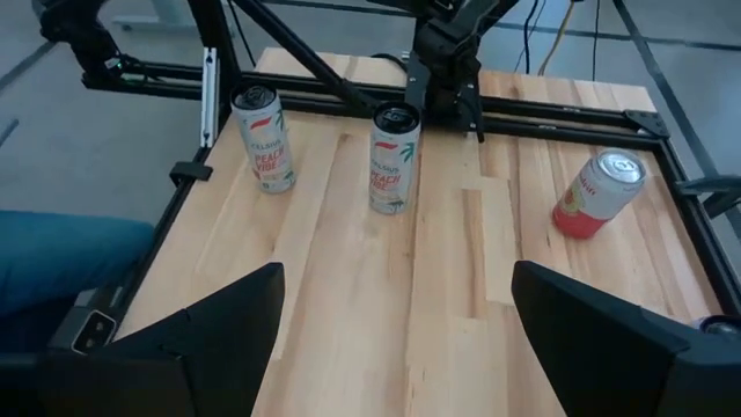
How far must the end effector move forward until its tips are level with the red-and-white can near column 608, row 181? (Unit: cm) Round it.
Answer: 32cm
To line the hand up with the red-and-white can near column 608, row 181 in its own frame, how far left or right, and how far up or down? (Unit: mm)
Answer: right by 269mm / down by 64mm
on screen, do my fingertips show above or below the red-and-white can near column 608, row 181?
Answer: below
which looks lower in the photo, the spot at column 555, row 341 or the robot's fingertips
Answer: the spot at column 555, row 341
